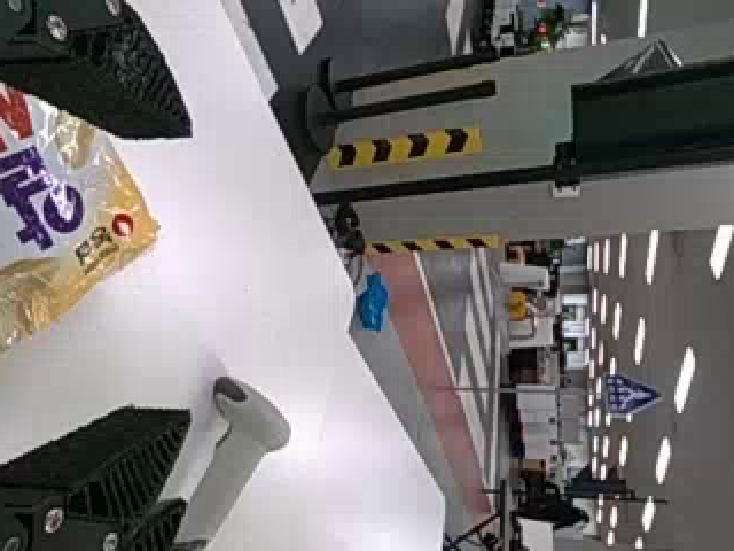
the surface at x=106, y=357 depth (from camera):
1.3 feet.
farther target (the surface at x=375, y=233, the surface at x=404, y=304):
The surface at x=404, y=304.
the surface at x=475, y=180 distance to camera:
5.3 feet.
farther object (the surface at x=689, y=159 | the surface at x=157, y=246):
The surface at x=689, y=159.
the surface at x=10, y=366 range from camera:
1.0 feet.
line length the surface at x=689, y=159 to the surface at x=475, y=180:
2.0 feet.
